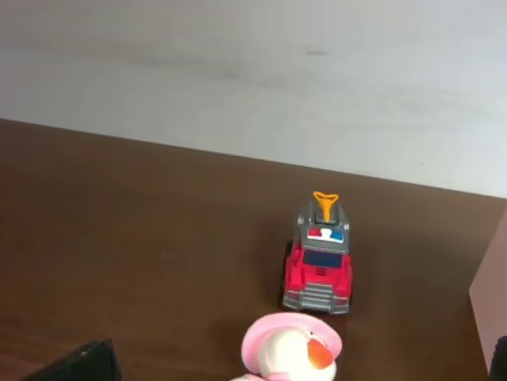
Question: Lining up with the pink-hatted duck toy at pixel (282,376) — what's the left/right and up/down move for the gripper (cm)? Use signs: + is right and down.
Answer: (-1.4, 11.2)

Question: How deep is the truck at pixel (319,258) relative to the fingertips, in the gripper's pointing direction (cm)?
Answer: 20.3

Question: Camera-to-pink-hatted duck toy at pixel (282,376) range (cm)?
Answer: 23.1

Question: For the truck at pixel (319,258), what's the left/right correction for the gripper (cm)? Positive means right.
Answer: 1.0

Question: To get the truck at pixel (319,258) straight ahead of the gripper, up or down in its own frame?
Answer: down

